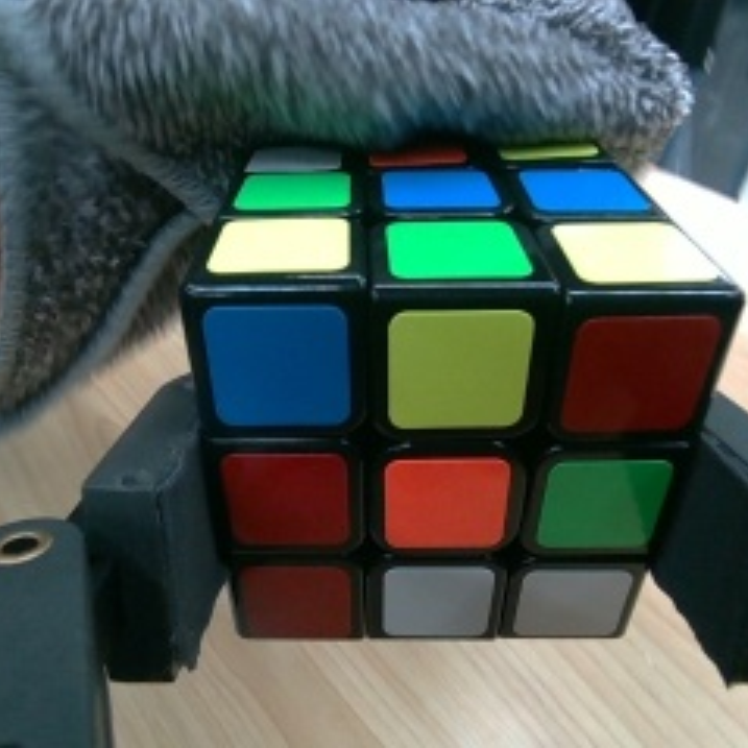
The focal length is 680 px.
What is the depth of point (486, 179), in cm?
8.8
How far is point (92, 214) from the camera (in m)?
0.128
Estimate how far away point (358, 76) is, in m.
0.111
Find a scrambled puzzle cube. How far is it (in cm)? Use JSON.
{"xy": [458, 408], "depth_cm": 7.4}
